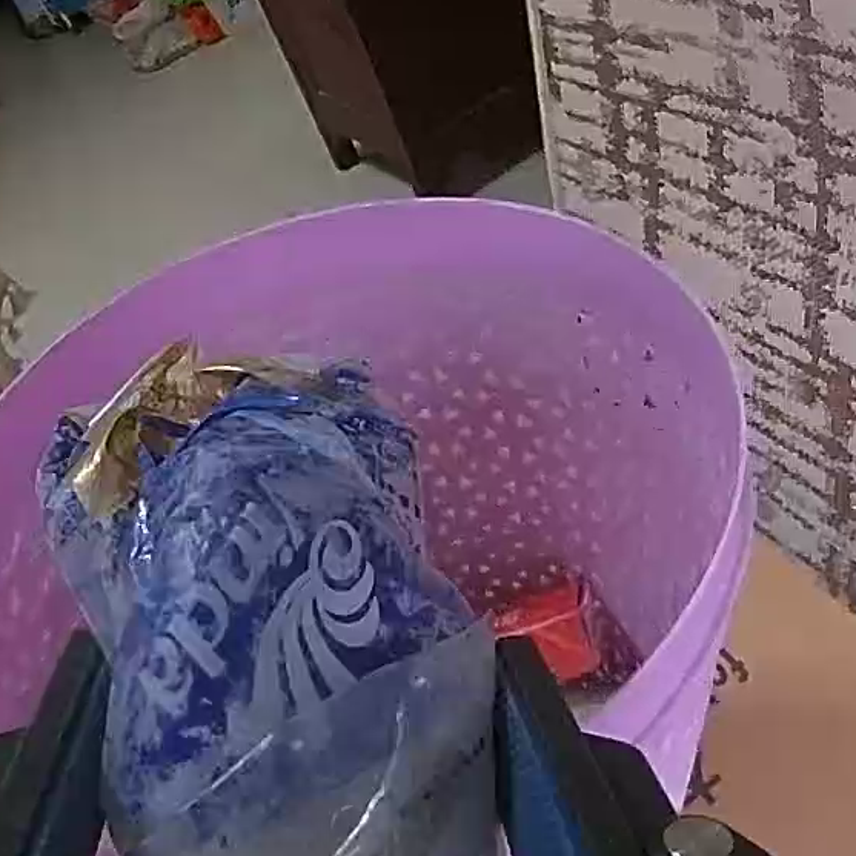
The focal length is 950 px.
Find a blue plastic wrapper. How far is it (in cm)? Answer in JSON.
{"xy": [297, 718], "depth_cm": 9.2}
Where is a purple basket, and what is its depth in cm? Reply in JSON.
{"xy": [570, 398], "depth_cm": 29.3}
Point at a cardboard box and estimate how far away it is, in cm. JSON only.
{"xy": [835, 753], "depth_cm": 33.9}
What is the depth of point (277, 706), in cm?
9.2
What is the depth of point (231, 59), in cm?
271.9
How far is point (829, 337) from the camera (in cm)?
37.8
